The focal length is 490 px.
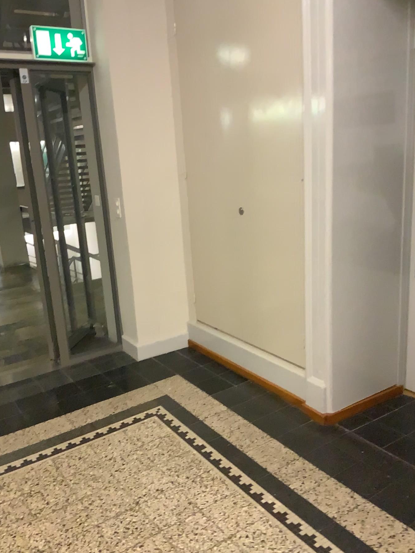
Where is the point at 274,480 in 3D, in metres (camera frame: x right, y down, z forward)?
(0.31, 0.94, 2.29)

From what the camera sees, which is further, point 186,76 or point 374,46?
point 186,76

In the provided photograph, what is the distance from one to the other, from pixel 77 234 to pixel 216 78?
186 centimetres

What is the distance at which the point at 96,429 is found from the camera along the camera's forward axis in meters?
2.81

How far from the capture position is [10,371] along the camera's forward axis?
3649 millimetres

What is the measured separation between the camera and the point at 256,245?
304cm

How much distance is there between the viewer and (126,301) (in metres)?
3.78

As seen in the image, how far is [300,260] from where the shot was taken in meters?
2.74

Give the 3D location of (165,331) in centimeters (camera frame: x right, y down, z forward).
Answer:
(-33, 43, 386)

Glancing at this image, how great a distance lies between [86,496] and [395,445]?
5.02ft

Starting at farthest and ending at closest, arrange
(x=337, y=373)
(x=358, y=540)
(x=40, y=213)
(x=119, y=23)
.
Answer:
1. (x=40, y=213)
2. (x=119, y=23)
3. (x=337, y=373)
4. (x=358, y=540)

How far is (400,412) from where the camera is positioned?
2.81m

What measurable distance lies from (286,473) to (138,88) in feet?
8.51

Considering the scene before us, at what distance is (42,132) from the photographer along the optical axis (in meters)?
3.75

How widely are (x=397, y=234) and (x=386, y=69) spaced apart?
2.91 feet

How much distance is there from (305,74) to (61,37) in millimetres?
1787

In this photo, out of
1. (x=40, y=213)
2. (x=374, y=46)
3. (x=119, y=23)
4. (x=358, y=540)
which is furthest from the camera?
(x=40, y=213)

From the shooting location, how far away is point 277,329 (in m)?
3.02

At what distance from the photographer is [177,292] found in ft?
12.6

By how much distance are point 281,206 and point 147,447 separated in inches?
59.1

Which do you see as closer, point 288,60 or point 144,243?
point 288,60

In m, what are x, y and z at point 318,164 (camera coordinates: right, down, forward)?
(0.56, -0.56, 2.46)

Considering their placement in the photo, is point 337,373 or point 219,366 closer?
point 337,373
